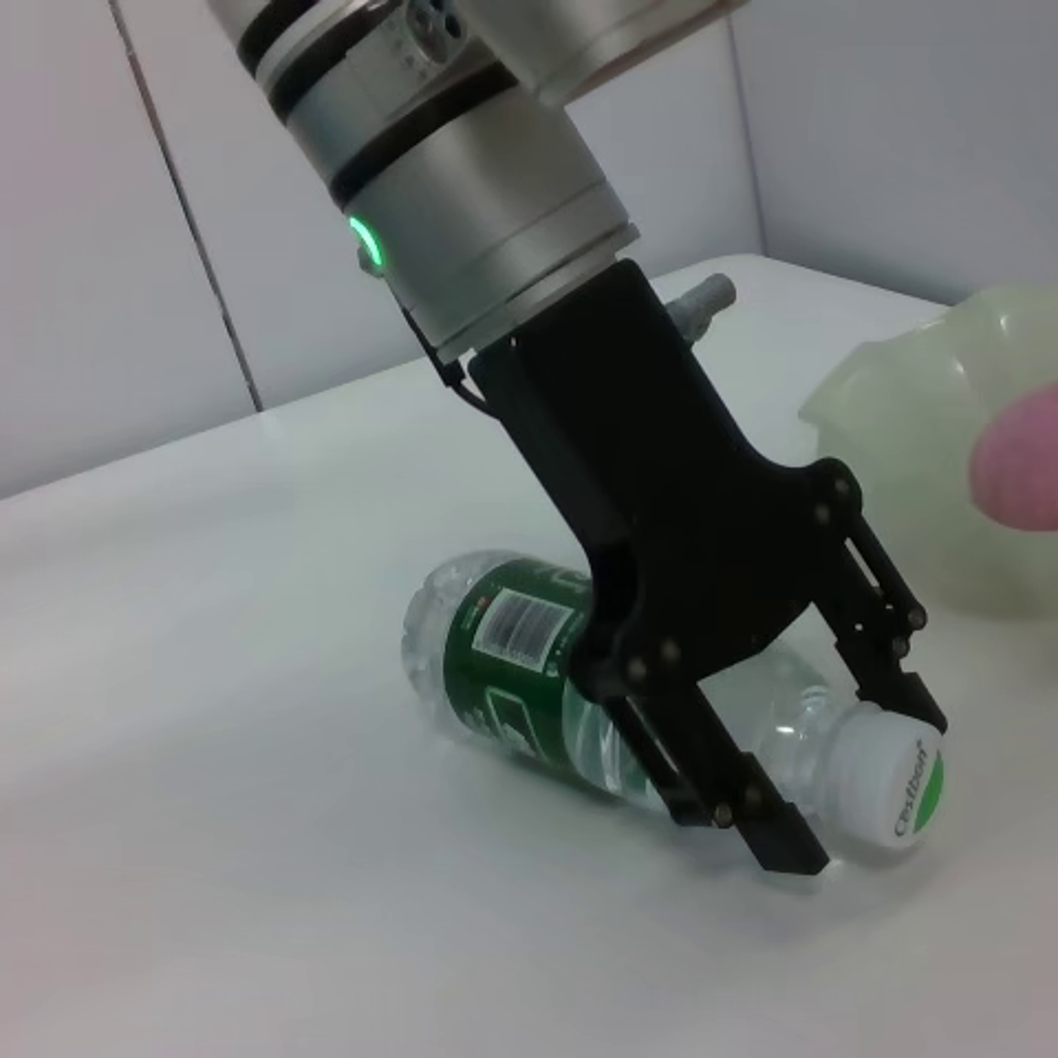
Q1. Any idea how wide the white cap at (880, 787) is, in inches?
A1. Approximately 1.1 in

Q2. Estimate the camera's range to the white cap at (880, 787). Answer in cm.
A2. Approximately 32.3 cm

